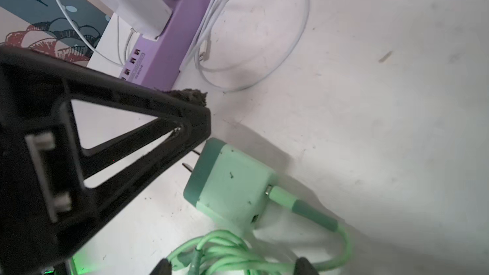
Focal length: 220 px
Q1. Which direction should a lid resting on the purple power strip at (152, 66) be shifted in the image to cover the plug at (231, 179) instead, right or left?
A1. right

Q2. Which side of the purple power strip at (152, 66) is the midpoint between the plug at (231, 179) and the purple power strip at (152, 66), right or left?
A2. right

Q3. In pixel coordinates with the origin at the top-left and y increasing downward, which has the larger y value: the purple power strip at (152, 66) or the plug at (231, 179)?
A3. the plug

